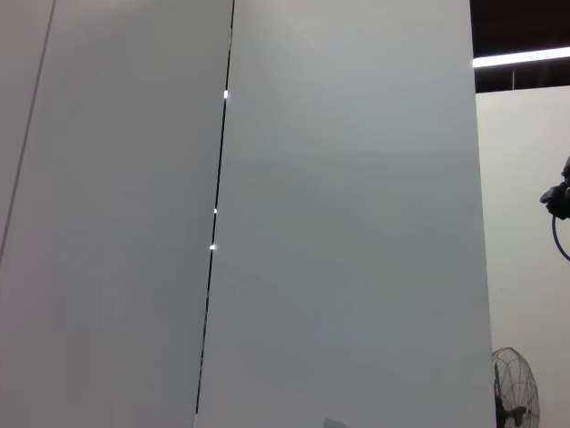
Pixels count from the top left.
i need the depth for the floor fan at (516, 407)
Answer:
235.0 centimeters.
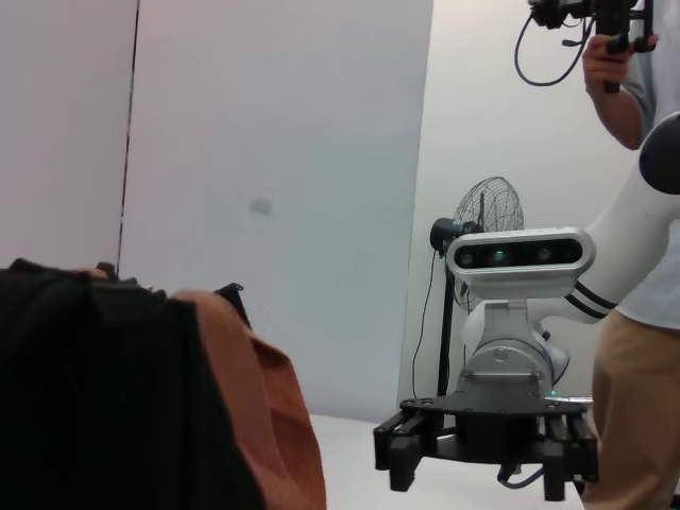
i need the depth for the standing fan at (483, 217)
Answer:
271.3 centimeters.
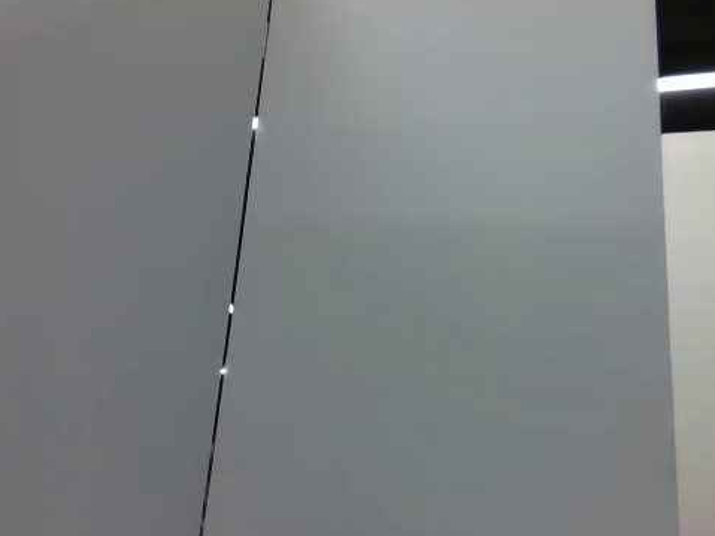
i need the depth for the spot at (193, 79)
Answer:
86.8 centimeters.
